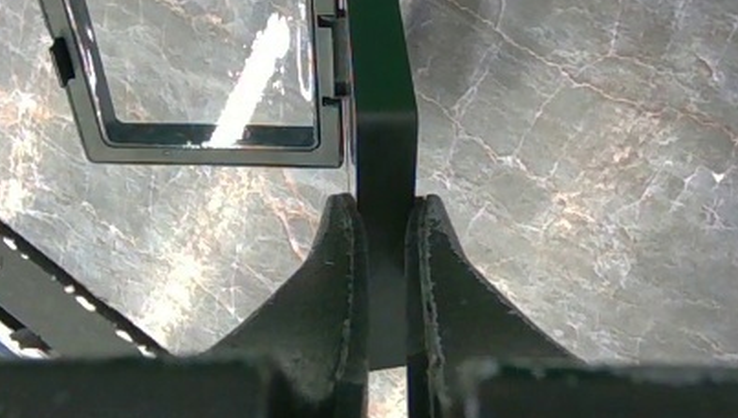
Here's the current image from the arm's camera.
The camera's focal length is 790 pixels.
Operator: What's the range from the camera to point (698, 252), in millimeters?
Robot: ~214 millimeters
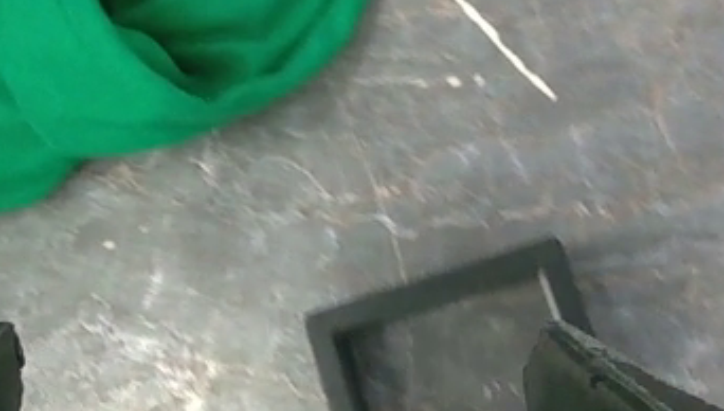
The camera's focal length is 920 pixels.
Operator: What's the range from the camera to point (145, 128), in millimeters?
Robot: ~248 millimeters
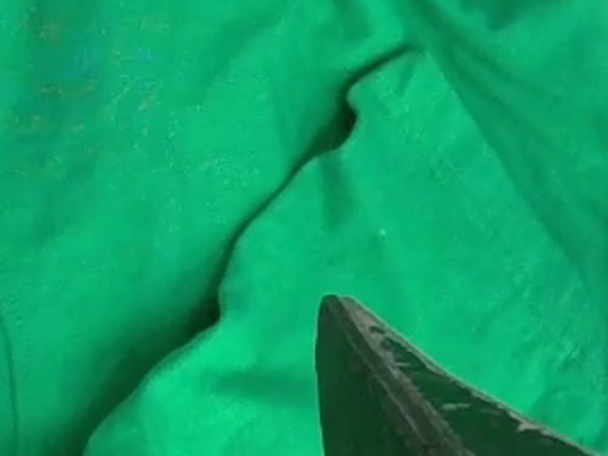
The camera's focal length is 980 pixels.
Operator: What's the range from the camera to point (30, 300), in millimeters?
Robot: ~230 millimeters
